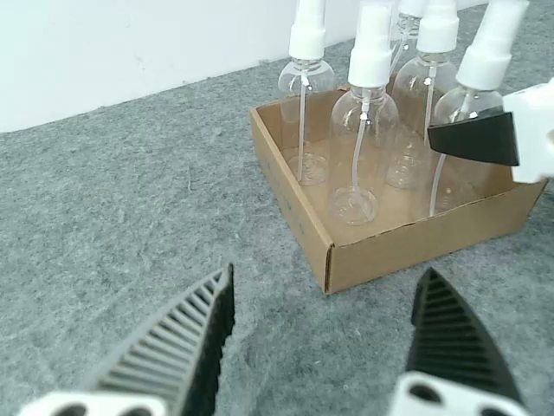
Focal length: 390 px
Of the surface at (28, 324) and the surface at (64, 102), the more remote from the camera is the surface at (64, 102).
Of the surface at (172, 146) and the surface at (157, 102), the more remote from the camera is the surface at (157, 102).
Of the surface at (177, 258) and the surface at (246, 27), the more remote from the camera is the surface at (246, 27).
The surface at (309, 385) has a depth from the camera of 20 centimeters.
In the real scene, the surface at (28, 324) and the surface at (177, 258) are separated by 10 centimeters, point to point.
distance from the surface at (246, 27) to the surface at (64, 102) is roughly 20 centimeters
